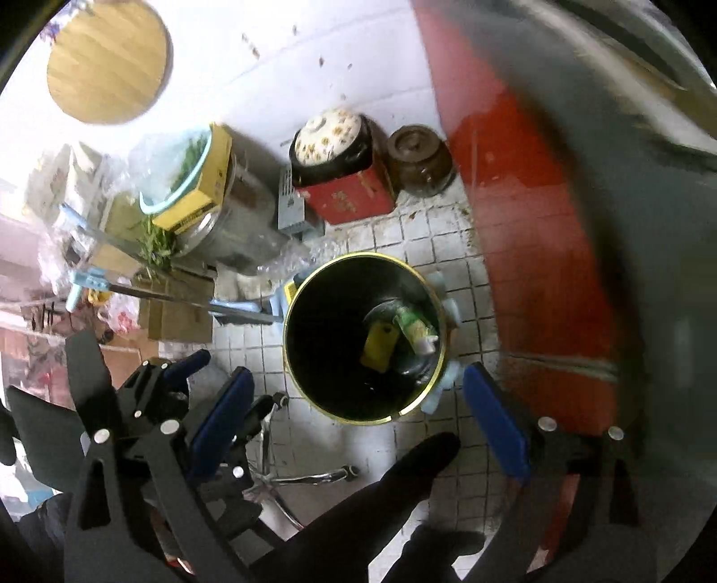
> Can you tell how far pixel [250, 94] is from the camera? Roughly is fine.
24 inches from the camera.
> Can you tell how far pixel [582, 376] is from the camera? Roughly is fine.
7 inches from the camera.
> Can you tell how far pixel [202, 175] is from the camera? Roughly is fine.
23 inches from the camera.
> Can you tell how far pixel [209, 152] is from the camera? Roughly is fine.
23 inches from the camera.
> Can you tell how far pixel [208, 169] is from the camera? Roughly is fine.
24 inches from the camera.
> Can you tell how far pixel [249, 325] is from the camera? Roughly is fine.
40 inches from the camera.
